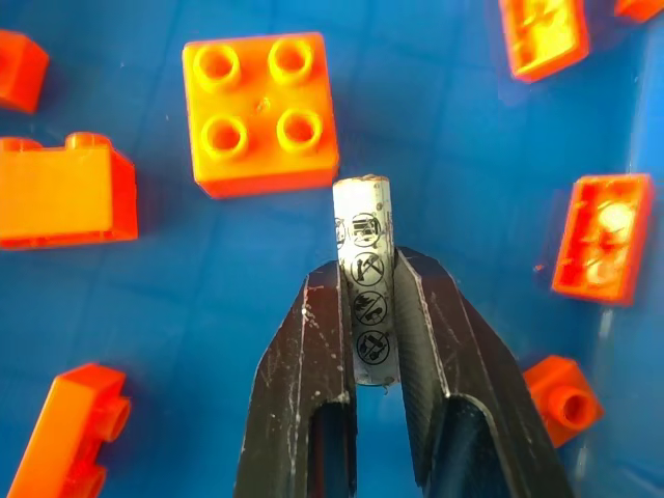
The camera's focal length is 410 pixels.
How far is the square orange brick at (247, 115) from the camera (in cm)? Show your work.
True span ≈ 3.1 cm
Edge pixels: (189, 121), (333, 107)
Span in the image = √((333 − 189)² + (121 − 107)²) = 145 px
Distance from the camera = focal length × true span ÷ span in the image = 410 × 3.1 ÷ 145 = 8.8 cm
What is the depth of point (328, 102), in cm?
9.0
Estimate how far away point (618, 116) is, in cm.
11.6
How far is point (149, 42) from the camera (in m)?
0.109
